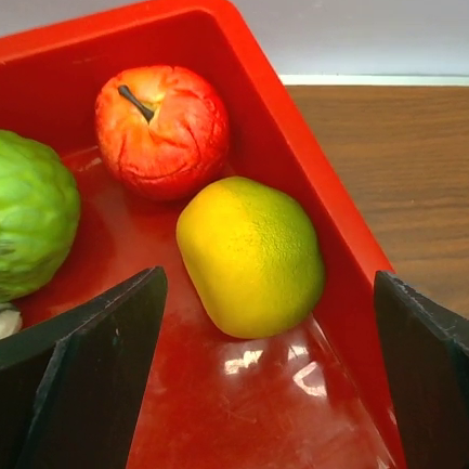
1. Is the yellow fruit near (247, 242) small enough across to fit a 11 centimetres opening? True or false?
True.
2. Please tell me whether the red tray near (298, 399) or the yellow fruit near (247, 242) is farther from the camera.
The red tray.
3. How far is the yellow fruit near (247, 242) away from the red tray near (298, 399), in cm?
About 10.1 centimetres.
